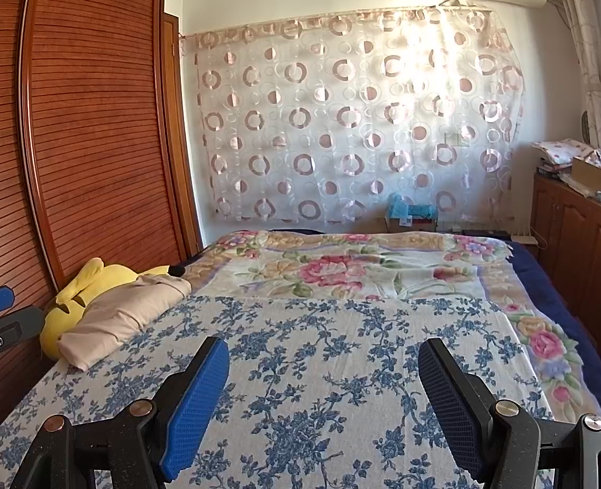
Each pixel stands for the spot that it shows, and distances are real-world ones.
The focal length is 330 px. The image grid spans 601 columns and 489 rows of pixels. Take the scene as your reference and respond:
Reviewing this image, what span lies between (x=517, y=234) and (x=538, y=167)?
1.617 feet

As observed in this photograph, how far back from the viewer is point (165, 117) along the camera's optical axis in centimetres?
126.6

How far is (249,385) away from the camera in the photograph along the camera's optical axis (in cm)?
36.9

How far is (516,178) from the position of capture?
181.0 centimetres

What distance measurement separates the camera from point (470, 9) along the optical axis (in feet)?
4.885

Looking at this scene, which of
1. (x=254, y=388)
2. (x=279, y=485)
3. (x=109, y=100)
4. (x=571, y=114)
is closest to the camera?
(x=279, y=485)

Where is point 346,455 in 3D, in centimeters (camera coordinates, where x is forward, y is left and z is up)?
(26.2, -4.0, -19.8)

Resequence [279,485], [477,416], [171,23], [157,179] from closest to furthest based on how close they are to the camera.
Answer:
[477,416]
[279,485]
[157,179]
[171,23]

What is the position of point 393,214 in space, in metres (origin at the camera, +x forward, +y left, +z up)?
(1.989, -0.575, 0.191)

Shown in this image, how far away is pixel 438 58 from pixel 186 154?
1837 millimetres

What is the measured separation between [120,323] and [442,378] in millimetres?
530

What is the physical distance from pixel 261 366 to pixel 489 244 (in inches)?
51.84

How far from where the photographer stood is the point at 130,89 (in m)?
1.043

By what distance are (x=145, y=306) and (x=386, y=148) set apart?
1.815 m

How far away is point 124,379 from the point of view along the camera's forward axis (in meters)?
0.387

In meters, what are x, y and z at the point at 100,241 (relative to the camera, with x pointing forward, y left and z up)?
(0.957, 0.673, 0.018)

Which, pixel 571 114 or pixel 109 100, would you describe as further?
pixel 571 114

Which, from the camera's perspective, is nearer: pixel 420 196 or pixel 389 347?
pixel 389 347

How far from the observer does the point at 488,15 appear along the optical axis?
147.0 centimetres

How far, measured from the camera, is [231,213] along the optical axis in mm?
2382

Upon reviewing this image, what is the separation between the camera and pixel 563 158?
1.425 metres

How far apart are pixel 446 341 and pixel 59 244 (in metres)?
1.001

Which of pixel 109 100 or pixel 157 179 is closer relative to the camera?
pixel 109 100
